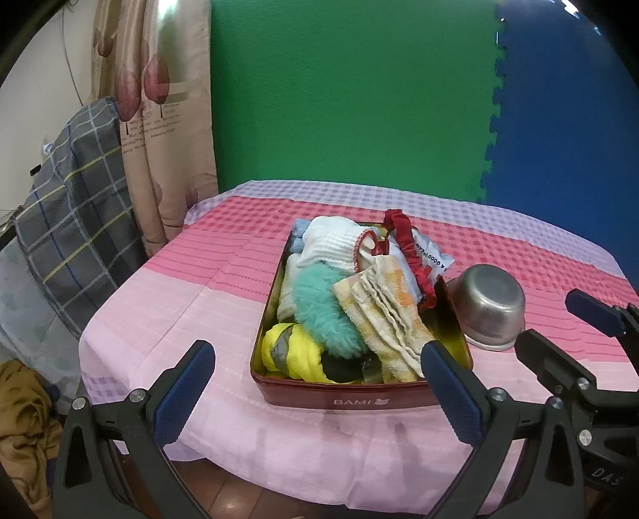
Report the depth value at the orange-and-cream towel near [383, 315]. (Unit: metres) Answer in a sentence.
The orange-and-cream towel near [383, 315] appears at a camera distance of 0.186 metres.
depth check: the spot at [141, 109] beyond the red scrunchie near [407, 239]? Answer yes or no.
yes
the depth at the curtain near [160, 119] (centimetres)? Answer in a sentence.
In this image, the depth of the curtain near [160, 119] is roughly 40.4 centimetres.
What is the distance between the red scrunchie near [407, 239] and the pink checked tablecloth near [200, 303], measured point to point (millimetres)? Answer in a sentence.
The red scrunchie near [407, 239] and the pink checked tablecloth near [200, 303] are 261 millimetres apart.
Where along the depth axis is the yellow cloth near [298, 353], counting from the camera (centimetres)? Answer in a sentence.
Along the camera's viewing axis, the yellow cloth near [298, 353] is 19.3 centimetres out.
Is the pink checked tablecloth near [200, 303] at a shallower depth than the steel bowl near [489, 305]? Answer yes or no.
no
